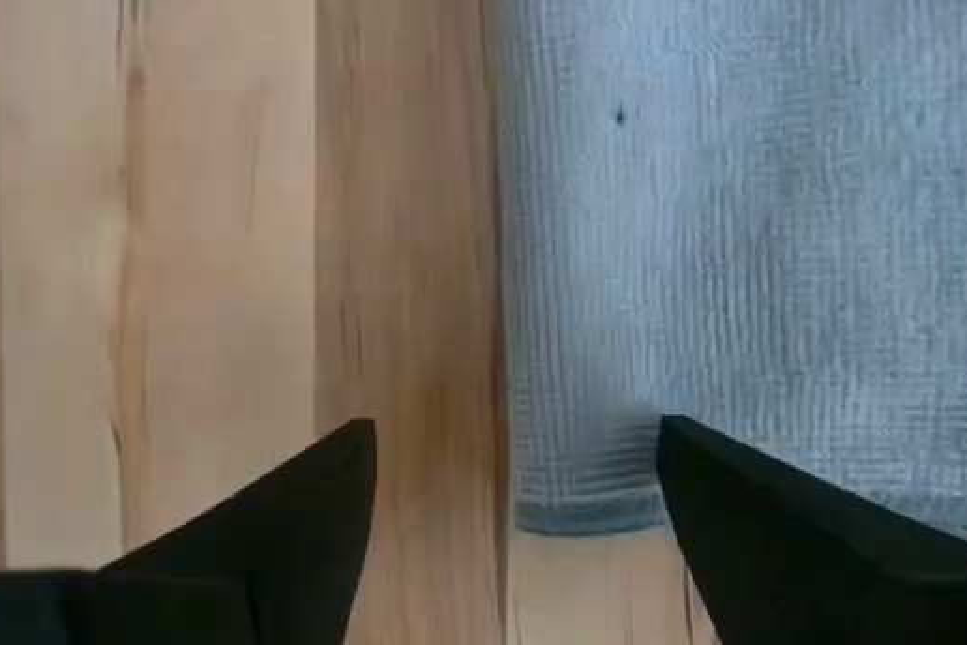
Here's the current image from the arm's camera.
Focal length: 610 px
The axial distance from the jaws to the grey microfiber towel at [778, 156] is 0.020 metres.
To point right at the grey microfiber towel at [778, 156], I need to shift 0.047 metres right and 0.048 metres up.
